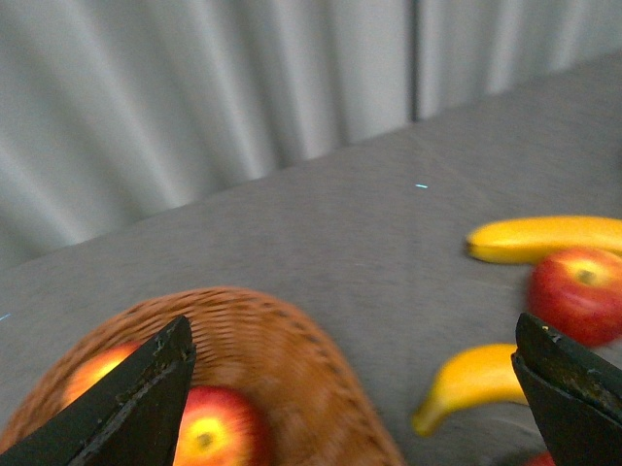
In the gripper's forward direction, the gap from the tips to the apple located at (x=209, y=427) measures 63 mm.
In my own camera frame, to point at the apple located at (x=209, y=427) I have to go down.
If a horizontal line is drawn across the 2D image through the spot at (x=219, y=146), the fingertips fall below it.
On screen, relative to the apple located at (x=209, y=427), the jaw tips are higher.
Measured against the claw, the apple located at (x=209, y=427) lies left.
